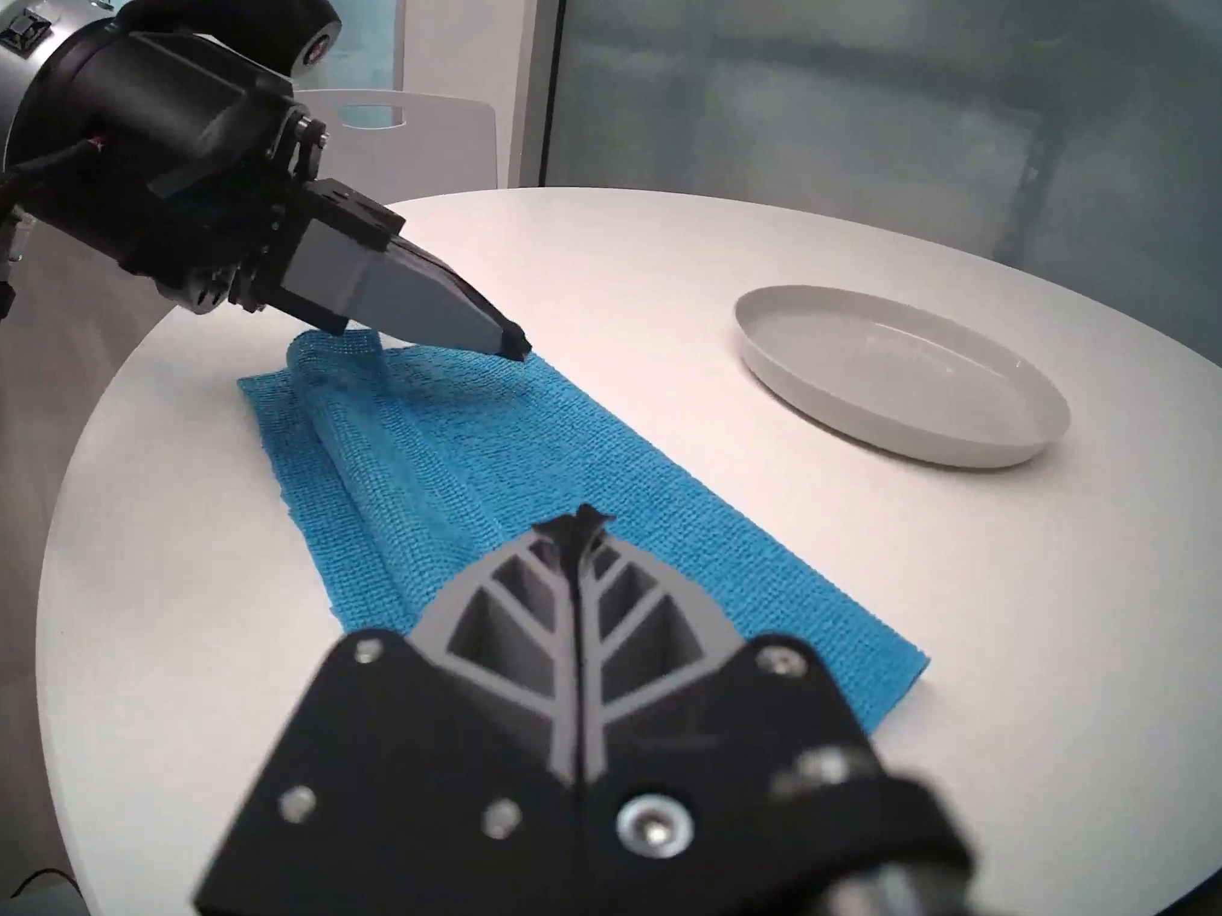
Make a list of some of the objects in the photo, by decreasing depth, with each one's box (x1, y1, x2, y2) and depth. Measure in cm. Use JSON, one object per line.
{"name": "white chair", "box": [296, 89, 498, 205], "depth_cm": 104.6}
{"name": "gray plate", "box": [735, 285, 1070, 468], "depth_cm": 32.4}
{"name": "blue cloth", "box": [240, 330, 927, 731], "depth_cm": 18.2}

